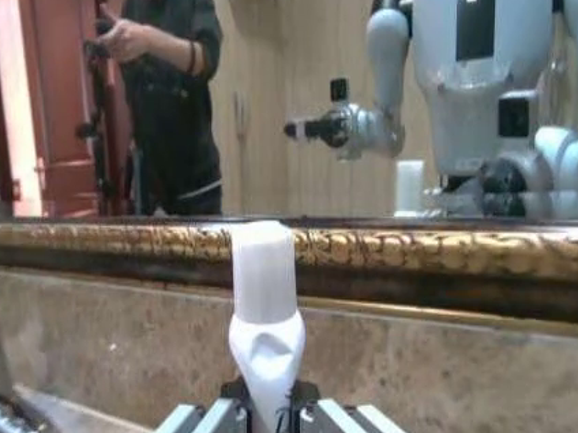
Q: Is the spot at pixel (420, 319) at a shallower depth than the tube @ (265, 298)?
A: nope
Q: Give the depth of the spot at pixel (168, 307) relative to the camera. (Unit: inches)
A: Estimated at 17.1 inches.
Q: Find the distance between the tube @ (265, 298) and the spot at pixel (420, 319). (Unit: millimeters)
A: That's roughly 177 millimeters.
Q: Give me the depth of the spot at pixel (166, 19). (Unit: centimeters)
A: I'd say 147.3 centimeters.
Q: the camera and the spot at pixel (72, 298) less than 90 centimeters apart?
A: yep
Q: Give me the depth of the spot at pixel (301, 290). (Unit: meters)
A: 0.370 meters.
